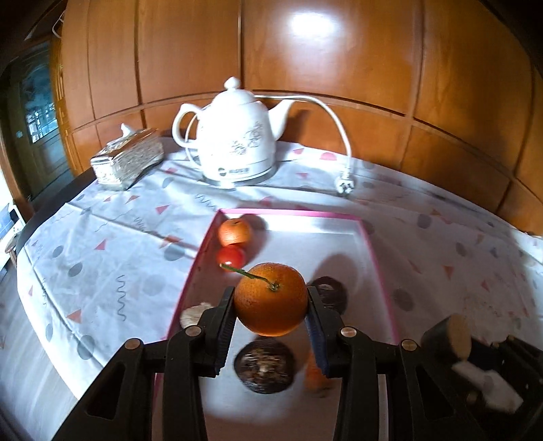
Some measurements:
I need to know: is the pink-rimmed white tray @ [339, 249] nearer the camera than the thin stem @ [256, 276] is? No
I need to know: is the point at [164, 265] nearer the camera than the point at [336, 301] is? No
I need to know: is the point at [120, 322] nearer the camera than the point at [287, 315] is? No
I need to know: is the point at [434, 262] nearer the camera than the point at [277, 69] is? Yes
Not the pixel distance, the real one: how far is the thin stem @ [256, 276] from the pink-rimmed white tray @ [339, 249] in cm? 17
